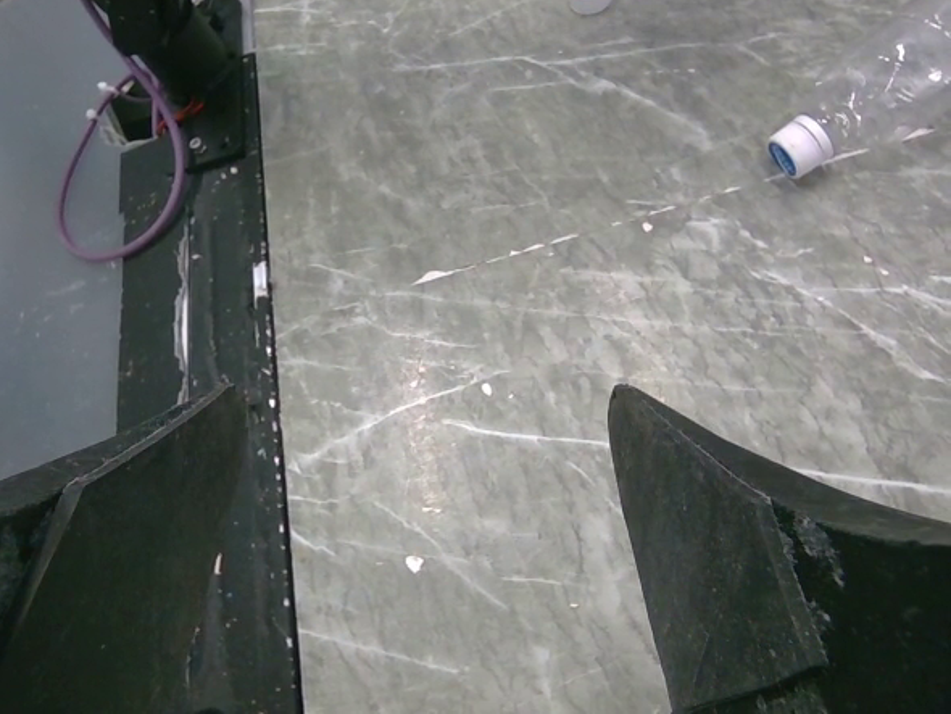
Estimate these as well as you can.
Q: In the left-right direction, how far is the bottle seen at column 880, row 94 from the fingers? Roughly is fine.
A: 27 cm to the right
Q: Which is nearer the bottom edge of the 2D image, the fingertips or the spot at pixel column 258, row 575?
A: the spot at pixel column 258, row 575
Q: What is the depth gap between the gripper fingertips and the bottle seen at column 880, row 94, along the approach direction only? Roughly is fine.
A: 28 cm
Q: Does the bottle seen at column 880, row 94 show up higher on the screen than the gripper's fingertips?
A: yes
